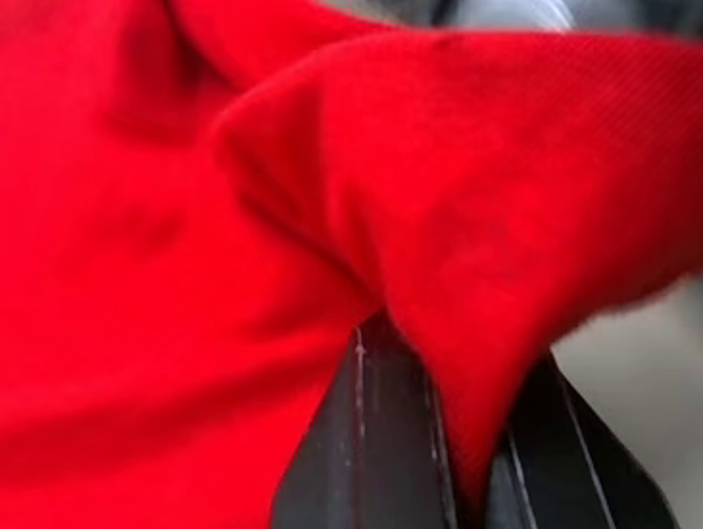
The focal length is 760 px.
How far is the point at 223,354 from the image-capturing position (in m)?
0.105

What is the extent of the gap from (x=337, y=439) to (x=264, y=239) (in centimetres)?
5.0

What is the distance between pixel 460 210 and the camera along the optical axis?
6.6 cm

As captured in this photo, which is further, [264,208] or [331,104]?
[264,208]

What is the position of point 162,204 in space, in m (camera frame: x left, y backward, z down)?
(0.032, -0.127, -0.010)

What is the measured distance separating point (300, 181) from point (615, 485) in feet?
0.160

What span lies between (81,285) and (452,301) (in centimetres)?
8.0

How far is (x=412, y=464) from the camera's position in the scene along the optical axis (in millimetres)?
62

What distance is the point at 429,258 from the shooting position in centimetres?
6.9

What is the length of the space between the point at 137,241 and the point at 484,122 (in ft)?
0.256

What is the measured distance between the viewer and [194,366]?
0.106m

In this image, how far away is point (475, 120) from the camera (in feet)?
0.212

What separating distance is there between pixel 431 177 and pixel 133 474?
0.060 meters

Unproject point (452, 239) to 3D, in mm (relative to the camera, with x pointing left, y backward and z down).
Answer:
(-9, -67, -2)

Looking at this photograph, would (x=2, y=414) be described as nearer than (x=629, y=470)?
No

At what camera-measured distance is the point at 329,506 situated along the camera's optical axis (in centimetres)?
6.1

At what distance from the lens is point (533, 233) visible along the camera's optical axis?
62 millimetres

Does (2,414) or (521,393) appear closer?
(521,393)

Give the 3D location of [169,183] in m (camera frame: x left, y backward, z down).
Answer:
(0.031, -0.129, -0.014)

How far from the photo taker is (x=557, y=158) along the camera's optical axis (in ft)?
0.200
